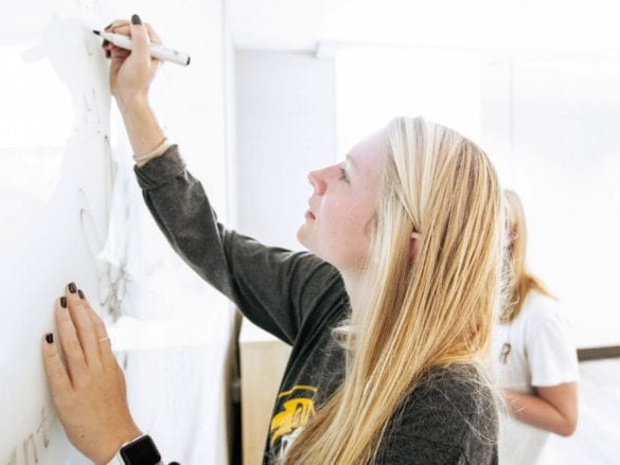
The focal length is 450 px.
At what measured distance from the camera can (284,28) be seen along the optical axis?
3.19m

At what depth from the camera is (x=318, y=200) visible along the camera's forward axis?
0.80m

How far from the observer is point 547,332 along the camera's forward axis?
1144 mm

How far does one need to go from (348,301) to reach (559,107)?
3.81 metres

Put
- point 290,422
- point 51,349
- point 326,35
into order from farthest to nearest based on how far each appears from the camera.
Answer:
1. point 326,35
2. point 290,422
3. point 51,349

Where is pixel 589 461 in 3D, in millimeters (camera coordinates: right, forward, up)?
(1599, 2481, -1308)

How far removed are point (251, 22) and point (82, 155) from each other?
2967 millimetres

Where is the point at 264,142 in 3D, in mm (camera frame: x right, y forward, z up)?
(-368, 3710, 737)

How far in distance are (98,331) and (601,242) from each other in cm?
448

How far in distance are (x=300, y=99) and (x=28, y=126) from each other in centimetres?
353

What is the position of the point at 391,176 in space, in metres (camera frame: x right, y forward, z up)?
(0.13, 0.69, 0.09)

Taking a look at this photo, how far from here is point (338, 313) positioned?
2.96 feet

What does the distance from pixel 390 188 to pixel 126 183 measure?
0.40 meters

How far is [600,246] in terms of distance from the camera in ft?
12.9

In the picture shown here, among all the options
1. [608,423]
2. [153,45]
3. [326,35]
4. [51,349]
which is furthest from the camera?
[326,35]

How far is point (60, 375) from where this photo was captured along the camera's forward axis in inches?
16.5

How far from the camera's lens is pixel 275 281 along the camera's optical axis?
985mm

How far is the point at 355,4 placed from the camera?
110 inches

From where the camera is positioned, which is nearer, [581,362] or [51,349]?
[51,349]

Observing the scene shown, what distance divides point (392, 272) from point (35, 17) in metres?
0.51

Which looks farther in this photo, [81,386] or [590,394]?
[590,394]

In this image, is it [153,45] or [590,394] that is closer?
[153,45]

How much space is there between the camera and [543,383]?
44.8 inches
